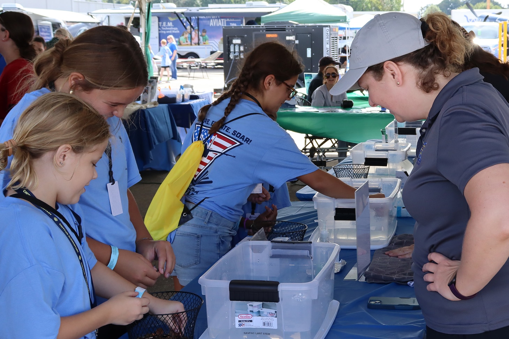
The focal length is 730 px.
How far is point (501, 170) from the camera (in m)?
1.557
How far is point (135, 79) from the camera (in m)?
2.027
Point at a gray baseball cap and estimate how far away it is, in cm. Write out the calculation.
Location: (380, 45)
Edges: (329, 91), (416, 17)
Size in the image = √((416 − 329)² + (91 − 17)²) = 114 px
Real size ≈ 28.2 cm
Distance = focal length × real size / size in the image = 730 × 28.2 / 114 = 180.6 cm
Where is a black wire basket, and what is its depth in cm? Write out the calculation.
Location: (282, 229)
Edges: (253, 226), (305, 232)
Size in the image = √((305 − 253)² + (232 − 226)²) = 52 px
Real size ≈ 17.5 cm
Distance = focal length × real size / size in the image = 730 × 17.5 / 52 = 245.7 cm
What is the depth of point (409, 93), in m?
1.778
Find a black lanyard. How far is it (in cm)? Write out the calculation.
Location: (58, 223)
Edges: (26, 188), (95, 305)
Size in the image = √((95 − 26)² + (305 − 188)²) = 136 px
Real size ≈ 32.1 cm
Distance = focal length × real size / size in the image = 730 × 32.1 / 136 = 172.3 cm
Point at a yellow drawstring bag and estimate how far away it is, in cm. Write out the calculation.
Location: (175, 190)
Edges: (151, 236), (245, 114)
Size in the image = √((245 − 151)² + (236 − 114)²) = 154 px
Real size ≈ 51.3 cm
Distance = focal length × real size / size in the image = 730 × 51.3 / 154 = 243.2 cm
